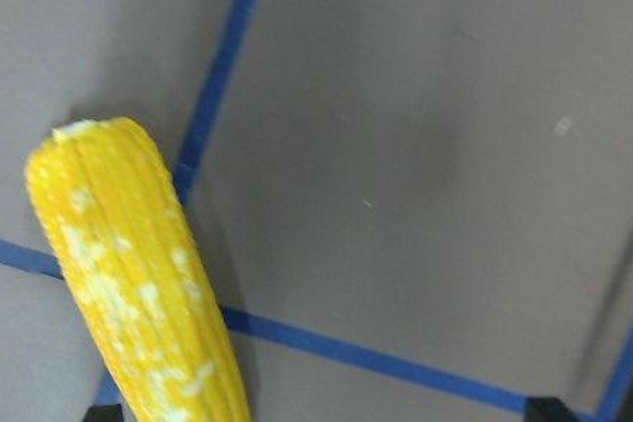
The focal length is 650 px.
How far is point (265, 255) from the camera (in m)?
0.296
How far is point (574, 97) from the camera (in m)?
0.303
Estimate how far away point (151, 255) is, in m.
0.239
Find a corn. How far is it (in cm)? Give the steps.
Pixel: (103, 199)
Opposite edges: (97, 347), (215, 297)
Span in pixels = √((215 - 97)² + (347 - 297)²) = 128 px
Real span ≈ 4.9 cm
Distance = focal length × real span / span in pixels = 650 × 4.9 / 128 = 24.9 cm
